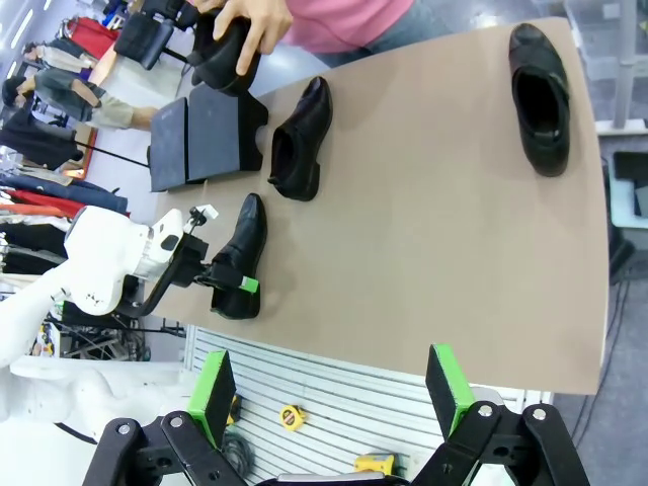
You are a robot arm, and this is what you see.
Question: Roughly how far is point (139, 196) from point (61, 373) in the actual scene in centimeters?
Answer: 242.8 centimetres

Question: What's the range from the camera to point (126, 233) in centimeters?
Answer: 53.1 centimetres

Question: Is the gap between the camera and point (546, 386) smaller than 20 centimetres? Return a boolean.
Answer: False

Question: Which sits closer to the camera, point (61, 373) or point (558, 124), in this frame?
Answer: Point (558, 124)

